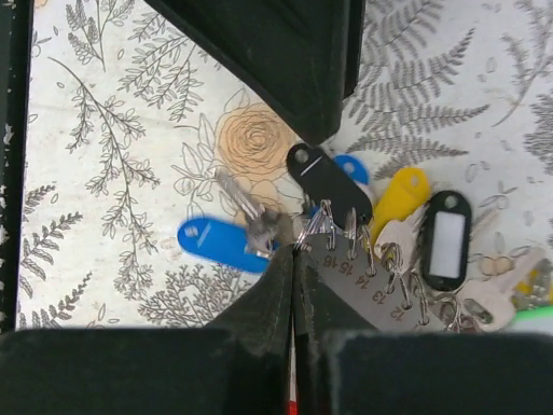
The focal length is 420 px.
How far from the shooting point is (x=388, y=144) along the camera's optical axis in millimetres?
208

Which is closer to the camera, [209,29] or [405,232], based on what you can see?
[209,29]

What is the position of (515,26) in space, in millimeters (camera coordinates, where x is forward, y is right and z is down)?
(217, 127, -97)

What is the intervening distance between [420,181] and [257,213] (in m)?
0.08

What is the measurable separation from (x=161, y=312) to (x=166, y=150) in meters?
0.08

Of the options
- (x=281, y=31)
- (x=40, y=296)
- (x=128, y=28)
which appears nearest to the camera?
(x=281, y=31)

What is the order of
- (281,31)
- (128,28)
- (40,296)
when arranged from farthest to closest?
(128,28), (40,296), (281,31)

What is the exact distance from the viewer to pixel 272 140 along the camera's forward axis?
20.9 cm

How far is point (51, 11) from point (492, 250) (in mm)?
254

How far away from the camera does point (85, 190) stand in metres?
0.21

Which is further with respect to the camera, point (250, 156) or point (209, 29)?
point (250, 156)

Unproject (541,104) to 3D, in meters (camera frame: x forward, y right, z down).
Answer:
(0.210, 0.137, -0.054)

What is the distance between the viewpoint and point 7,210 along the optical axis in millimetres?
206

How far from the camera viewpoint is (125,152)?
209mm

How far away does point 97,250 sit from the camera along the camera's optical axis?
7.95 inches

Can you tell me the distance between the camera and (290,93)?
0.13m

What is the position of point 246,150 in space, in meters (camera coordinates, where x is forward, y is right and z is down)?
(0.208, -0.015, -0.028)

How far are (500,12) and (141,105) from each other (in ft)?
0.64

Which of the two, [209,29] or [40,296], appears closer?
[209,29]

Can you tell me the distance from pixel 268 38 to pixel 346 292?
9.5 cm

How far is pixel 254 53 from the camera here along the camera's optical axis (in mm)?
125

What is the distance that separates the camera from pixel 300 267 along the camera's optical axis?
124mm
